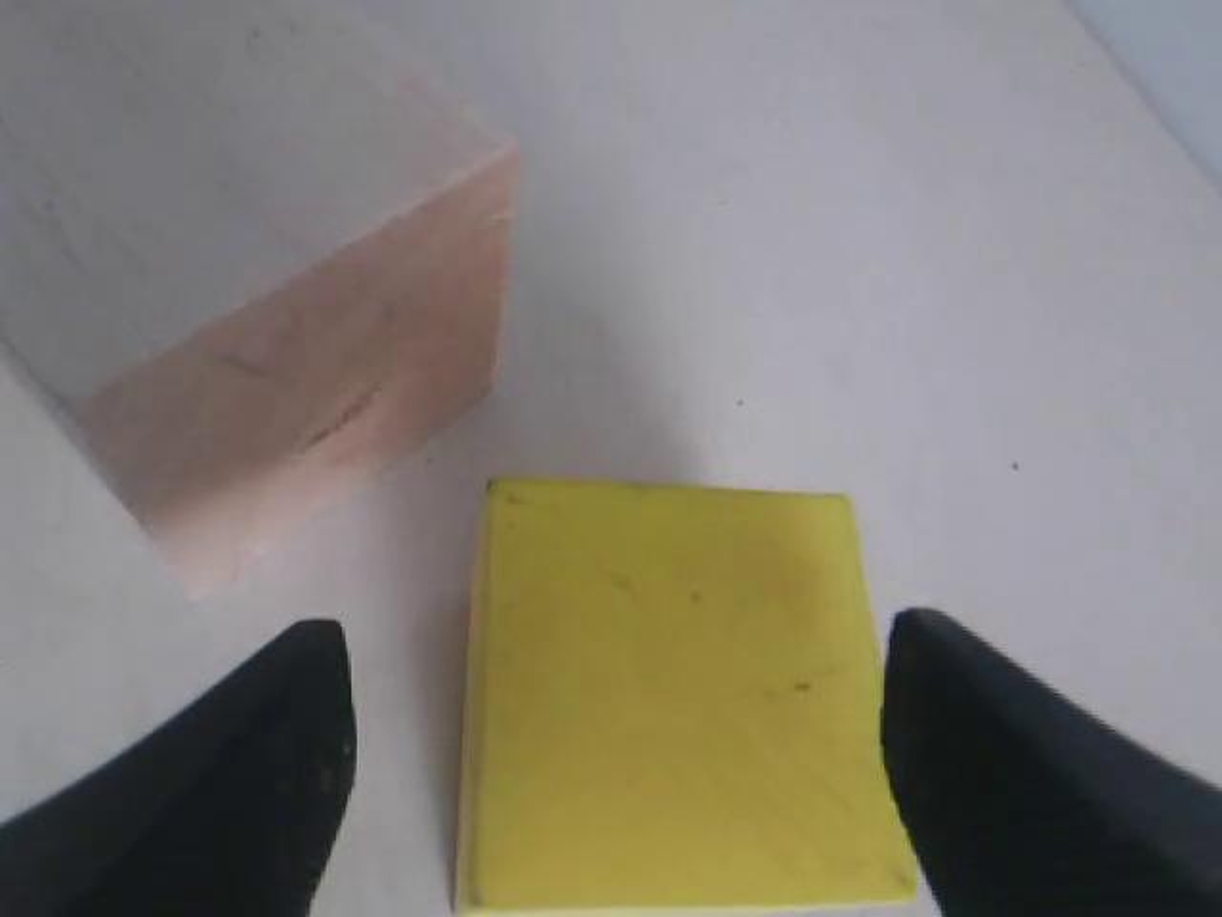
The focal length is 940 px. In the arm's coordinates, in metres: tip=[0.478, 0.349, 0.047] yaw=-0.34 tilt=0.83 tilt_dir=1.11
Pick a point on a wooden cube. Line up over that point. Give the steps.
Wooden cube: at (256, 220)
Going straight down, the gripper lands at: (608, 701)
Error right in the picture ≈ -0.055 m
Error up in the picture ≈ 0.063 m
Picture right, in the arm's axes = (cos(yaw), sin(yaw)) = (cos(-0.34), sin(-0.34)) = (0.943, -0.333)
Picture up, in the arm's axes = (-sin(yaw), cos(yaw)) = (0.333, 0.943)
Move = error right · picture right + error up · picture up = -0.055 · (0.943, -0.333) + 0.063 · (0.333, 0.943) = (-0.031, 0.078) m
New position = tip + move = (0.478, 0.349) + (-0.031, 0.078) = (0.447, 0.427) m
Length of the move = √((-0.031)² + 0.078²) = 0.084 m
Already lined up (within 0.02 m)? 0.084 ≥ 0.02, so no
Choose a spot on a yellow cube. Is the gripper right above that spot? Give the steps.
Yellow cube: at (673, 749)
Going straight down, the gripper lands at: (608, 701)
Error right in the picture ≈ 0.008 m
Error up in the picture ≈ -0.006 m
Picture right, in the arm's axes = (cos(yaw), sin(yaw)) = (cos(-0.34), sin(-0.34)) = (0.943, -0.333)
Picture up, in the arm's axes = (-sin(yaw), cos(yaw)) = (0.333, 0.943)
Move = error right · picture right + error up · picture up = 0.008 · (0.943, -0.333) + (-0.006) · (0.333, 0.943) = (0.006, -0.008) m
New position = tip + move = (0.478, 0.349) + (0.006, -0.008) = (0.484, 0.341) m
Length of the move = √(0.006² + (-0.008)²) = 0.010 m
Lined up (within 0.02 m)? 0.010 < 0.02, so yes
